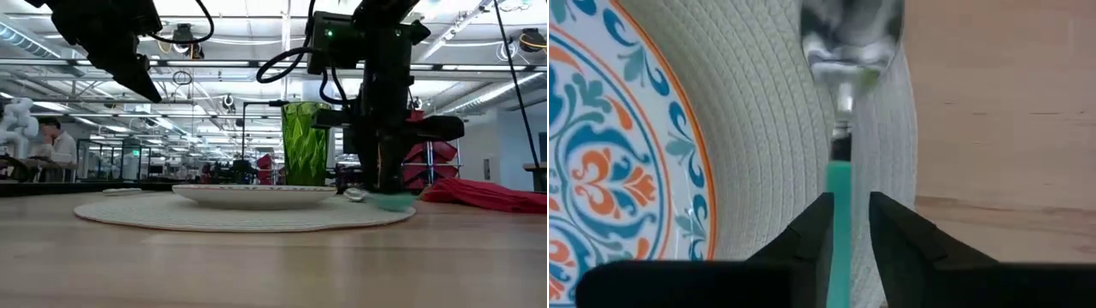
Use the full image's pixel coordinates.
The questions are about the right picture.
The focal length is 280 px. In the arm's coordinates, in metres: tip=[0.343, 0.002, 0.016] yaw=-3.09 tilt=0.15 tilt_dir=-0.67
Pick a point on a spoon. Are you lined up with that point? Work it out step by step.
Spoon: at (843, 183)
Going straight down, the gripper lands at: (851, 192)
Offset right in the image ≈ -0.003 m
Offset up in the image ≈ 0.004 m
Image right, in the arm's axes = (cos(yaw), sin(yaw)) = (cos(-3.09), sin(-3.09)) = (-0.999, -0.052)
Image up, in the arm's axes = (-sin(yaw), cos(yaw)) = (0.052, -0.999)
Move = offset right * image right + offset up * image up = -0.003 * (-0.999, -0.052) + 0.004 * (0.052, -0.999) = (0.003, -0.004) m
New position = tip + move = (0.343, 0.002) + (0.003, -0.004) = (0.346, -0.002) m
Distance to move = sqrt(0.003^2 + (-0.004)^2) = 0.005 m
Lined up (within 0.02 m)? 0.005 < 0.02, so yes
